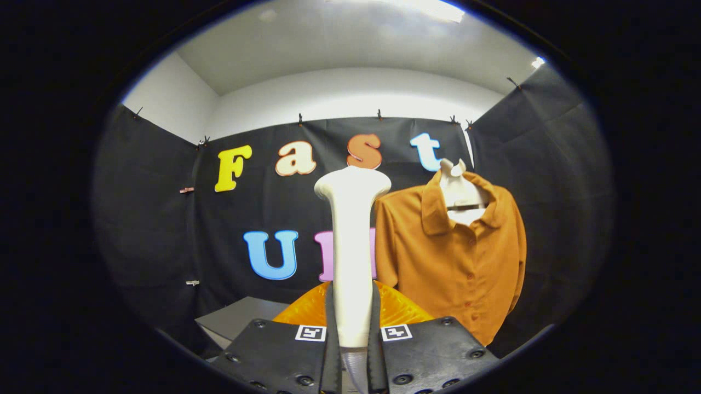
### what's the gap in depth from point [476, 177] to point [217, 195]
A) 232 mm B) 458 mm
B)

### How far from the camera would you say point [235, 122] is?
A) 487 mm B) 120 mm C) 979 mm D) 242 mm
C)

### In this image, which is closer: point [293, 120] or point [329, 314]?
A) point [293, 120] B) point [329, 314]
B)

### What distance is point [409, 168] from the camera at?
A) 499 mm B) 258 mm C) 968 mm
C)

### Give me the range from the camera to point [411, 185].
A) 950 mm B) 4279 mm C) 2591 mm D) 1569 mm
A)

